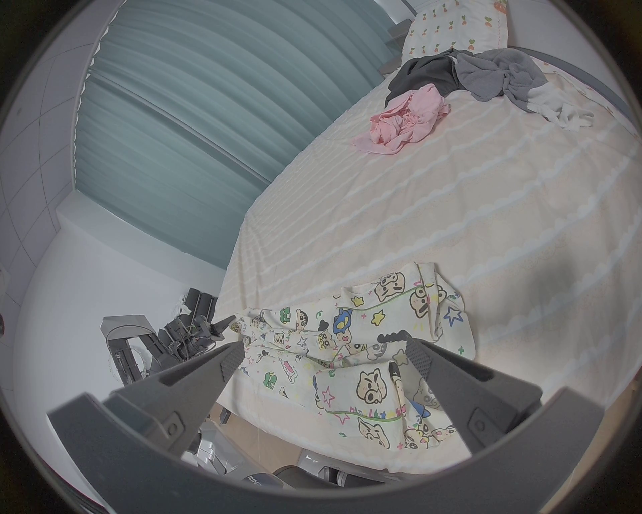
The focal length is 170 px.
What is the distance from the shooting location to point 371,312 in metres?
0.234

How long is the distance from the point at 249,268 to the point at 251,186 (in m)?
1.101

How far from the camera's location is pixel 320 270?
1.319 ft

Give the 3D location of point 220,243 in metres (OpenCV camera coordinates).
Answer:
(-1.289, -0.183, 2.052)

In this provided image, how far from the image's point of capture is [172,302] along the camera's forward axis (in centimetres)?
180.9

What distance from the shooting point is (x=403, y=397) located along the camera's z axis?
0.445ft

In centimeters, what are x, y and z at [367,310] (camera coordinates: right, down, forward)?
(6.9, 7.7, 24.2)

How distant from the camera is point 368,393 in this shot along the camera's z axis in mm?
166

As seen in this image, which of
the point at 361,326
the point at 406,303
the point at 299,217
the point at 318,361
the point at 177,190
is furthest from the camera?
the point at 177,190

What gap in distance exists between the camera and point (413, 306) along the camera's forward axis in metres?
0.190

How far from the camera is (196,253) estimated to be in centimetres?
212.3

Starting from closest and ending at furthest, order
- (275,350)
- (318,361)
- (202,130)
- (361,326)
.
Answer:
(361,326), (318,361), (275,350), (202,130)

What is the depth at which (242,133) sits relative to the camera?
3.768 feet

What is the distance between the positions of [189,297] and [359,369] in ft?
8.240

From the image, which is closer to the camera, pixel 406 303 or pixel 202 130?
pixel 406 303

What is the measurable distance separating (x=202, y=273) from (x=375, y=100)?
2.665 meters

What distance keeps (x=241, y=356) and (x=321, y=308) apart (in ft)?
0.856

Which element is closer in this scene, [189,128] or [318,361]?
[318,361]

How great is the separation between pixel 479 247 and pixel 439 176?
0.530 feet

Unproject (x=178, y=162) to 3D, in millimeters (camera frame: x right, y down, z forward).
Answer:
(-1325, -884, 1201)

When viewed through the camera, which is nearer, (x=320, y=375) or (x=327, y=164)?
(x=320, y=375)

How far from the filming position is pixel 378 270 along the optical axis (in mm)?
290

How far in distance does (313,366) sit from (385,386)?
14.6 centimetres
